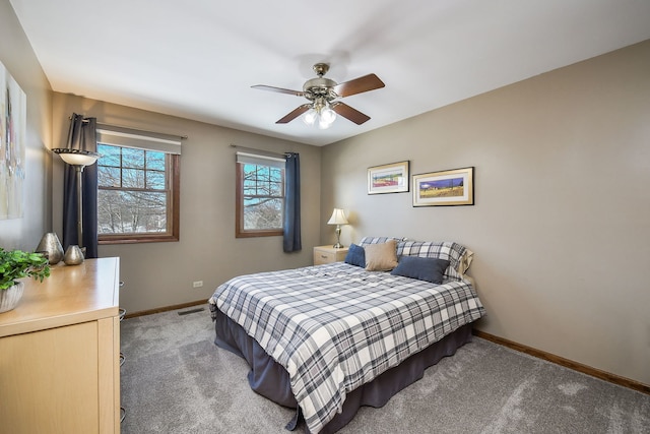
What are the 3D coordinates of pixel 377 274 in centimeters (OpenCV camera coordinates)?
(59, 65, 311)

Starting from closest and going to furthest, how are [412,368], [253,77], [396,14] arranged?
[396,14]
[412,368]
[253,77]

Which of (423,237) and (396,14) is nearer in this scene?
(396,14)

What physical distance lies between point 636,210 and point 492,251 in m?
1.10

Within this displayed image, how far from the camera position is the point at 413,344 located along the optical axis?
6.91 feet

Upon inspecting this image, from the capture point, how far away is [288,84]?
2762 millimetres

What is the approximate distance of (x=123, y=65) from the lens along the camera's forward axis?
244cm

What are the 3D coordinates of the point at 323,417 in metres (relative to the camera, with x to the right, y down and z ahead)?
(-0.01, 1.10, 1.51)

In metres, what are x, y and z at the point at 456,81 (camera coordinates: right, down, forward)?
(1.29, -1.32, 2.71)

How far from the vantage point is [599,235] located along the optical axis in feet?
7.52

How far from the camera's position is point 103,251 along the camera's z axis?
323cm

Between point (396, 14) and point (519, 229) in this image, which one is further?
point (519, 229)

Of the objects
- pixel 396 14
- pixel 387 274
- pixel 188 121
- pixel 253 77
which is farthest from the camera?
pixel 188 121

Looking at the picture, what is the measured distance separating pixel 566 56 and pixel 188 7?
2930mm

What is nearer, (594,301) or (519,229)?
(594,301)

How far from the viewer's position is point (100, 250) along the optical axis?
321cm

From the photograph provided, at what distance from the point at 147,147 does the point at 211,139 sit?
2.71 feet

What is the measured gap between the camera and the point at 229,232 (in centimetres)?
415

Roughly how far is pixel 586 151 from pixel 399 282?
1961 mm

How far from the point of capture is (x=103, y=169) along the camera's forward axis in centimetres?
328

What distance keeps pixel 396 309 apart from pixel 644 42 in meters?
2.76

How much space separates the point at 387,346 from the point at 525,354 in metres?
1.71

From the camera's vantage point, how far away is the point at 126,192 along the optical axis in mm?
3438
